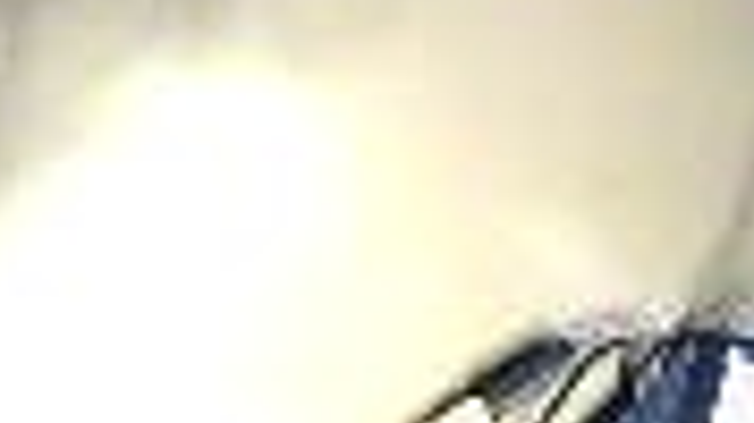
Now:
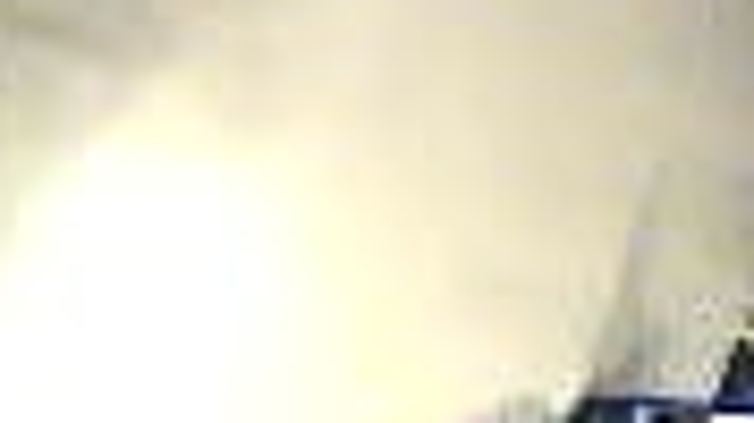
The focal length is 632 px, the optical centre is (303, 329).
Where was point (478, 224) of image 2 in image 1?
[625, 118]
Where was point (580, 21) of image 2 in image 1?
out of view
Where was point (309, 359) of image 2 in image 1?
[467, 207]
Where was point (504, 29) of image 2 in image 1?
out of view
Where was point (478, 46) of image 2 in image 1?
out of view
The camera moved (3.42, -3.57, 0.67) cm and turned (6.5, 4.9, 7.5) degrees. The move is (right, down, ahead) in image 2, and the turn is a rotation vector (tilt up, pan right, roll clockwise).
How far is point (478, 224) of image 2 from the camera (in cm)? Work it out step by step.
Same point in image 1: (625, 118)
Lens distortion: too large to triangulate
Depth by eye ≈ 28.6 cm
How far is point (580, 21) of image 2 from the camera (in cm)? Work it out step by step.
Same point in image 1: out of view, so can't triangulate
Depth by eye ≈ 31.4 cm
